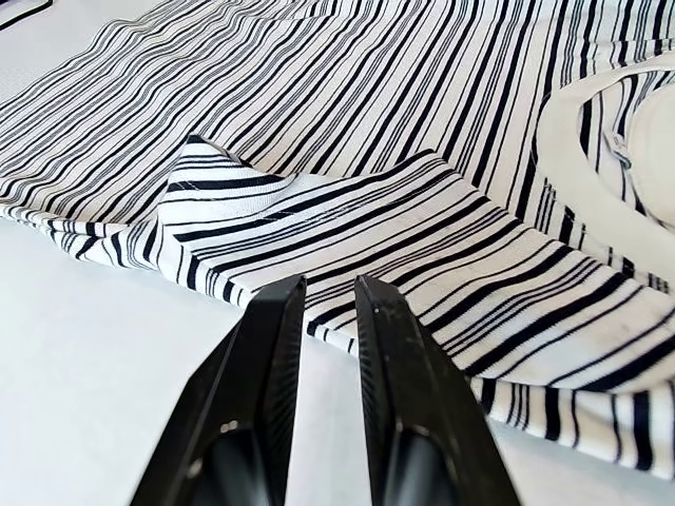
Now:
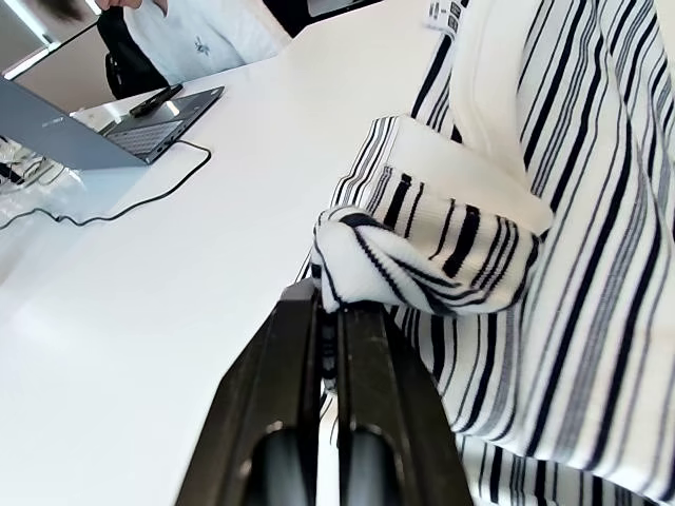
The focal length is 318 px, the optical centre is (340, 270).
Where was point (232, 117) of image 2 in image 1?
out of view
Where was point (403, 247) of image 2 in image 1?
moved
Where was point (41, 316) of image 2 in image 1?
out of view
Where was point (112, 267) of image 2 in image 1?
out of view
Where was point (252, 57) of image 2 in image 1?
out of view
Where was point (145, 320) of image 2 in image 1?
out of view
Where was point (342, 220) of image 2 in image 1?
moved
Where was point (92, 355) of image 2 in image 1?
out of view
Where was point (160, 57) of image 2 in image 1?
out of view
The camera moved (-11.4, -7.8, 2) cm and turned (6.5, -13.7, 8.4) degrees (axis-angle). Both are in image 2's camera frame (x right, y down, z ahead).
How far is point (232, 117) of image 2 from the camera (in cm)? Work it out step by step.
In image 1: out of view, so can't triangulate
Depth ≈ 57.2 cm
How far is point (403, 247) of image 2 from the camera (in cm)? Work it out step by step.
In image 1: it moved, so can't triangulate
Depth ≈ 7.0 cm
